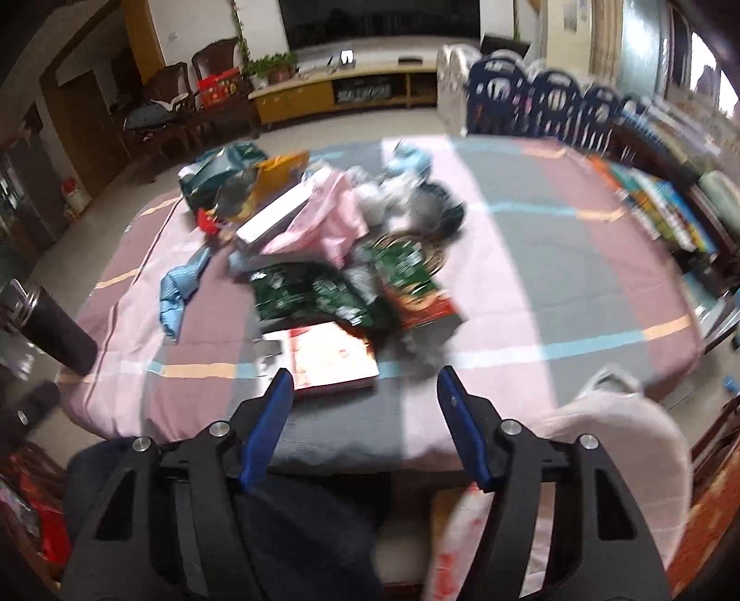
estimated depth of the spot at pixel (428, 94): 182.6 cm
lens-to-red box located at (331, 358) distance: 21.8 cm
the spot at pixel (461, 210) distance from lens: 29.5 cm
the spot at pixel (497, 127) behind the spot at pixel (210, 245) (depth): 90.3 cm
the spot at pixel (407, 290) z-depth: 23.4 cm
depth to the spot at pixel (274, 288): 24.1 cm
